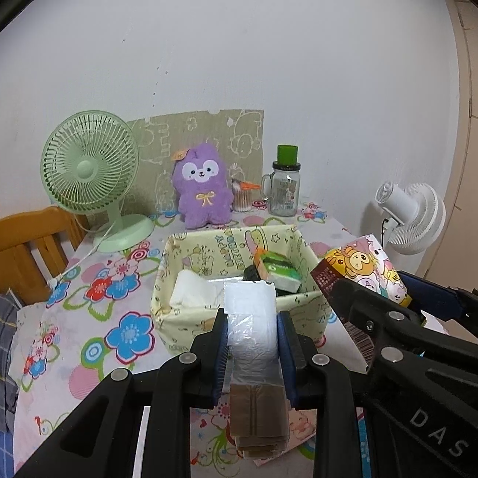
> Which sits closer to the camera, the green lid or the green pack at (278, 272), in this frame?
The green pack.
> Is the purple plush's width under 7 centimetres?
No.
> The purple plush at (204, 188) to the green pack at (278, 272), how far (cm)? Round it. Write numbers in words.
Thirty-two centimetres.
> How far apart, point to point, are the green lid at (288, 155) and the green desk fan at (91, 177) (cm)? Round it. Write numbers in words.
Forty-four centimetres.
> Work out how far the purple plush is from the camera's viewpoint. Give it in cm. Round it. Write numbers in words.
Fifty-one centimetres.
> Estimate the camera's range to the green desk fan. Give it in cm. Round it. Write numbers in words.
Thirty-two centimetres.
